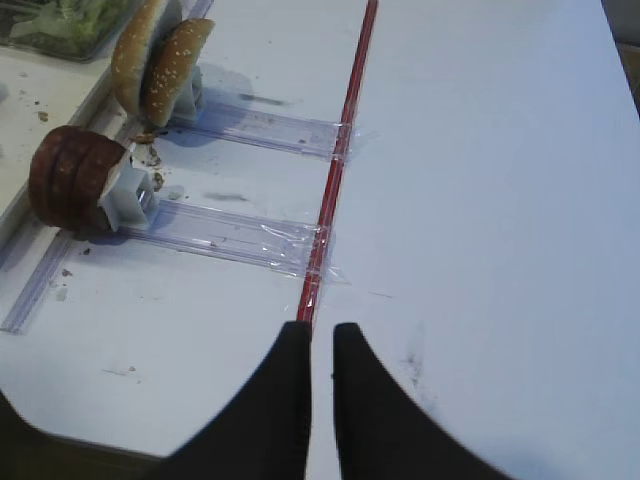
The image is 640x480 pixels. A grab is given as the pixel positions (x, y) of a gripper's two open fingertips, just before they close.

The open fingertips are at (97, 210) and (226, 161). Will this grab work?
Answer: No

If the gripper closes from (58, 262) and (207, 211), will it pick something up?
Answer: No

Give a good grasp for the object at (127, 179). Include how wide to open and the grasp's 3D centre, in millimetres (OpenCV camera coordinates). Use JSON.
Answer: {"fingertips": [[15, 215], [162, 167]], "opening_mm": 88, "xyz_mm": [-142, -22, 304]}

